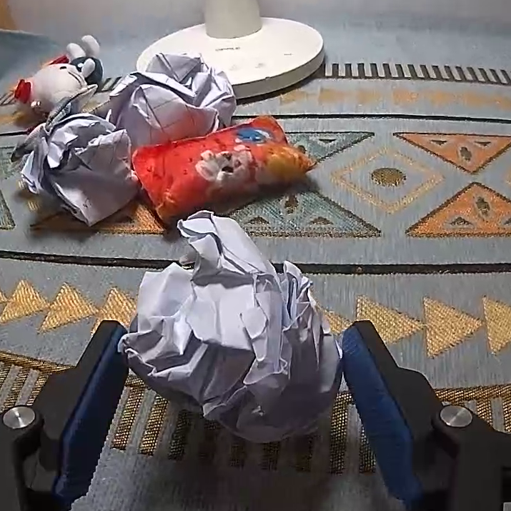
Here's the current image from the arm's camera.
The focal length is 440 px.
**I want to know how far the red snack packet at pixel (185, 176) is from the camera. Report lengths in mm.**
208 millimetres

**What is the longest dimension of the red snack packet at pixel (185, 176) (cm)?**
7.8 centimetres

